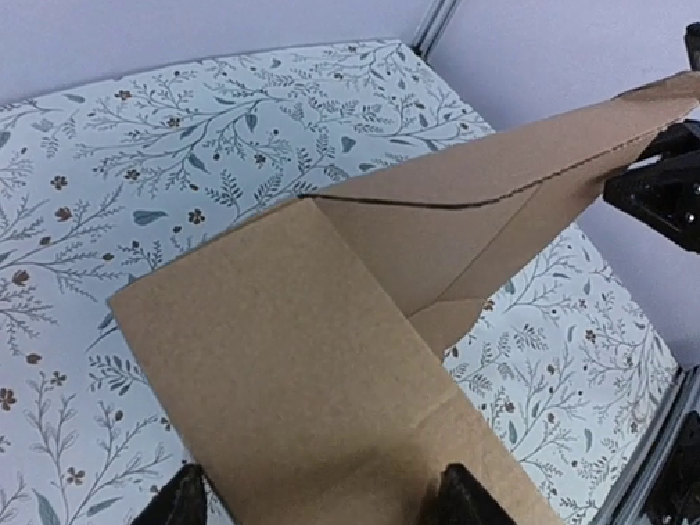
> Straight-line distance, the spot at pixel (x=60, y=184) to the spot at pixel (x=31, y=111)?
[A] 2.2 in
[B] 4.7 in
B
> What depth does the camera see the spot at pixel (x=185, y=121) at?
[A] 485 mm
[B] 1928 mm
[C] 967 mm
A
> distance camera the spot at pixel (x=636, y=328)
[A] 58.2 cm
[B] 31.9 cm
A
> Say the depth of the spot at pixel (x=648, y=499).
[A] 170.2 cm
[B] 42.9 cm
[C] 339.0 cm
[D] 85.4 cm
B
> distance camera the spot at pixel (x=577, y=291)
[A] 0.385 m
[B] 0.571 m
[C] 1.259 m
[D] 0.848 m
B
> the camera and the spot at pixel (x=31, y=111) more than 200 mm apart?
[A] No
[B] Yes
B
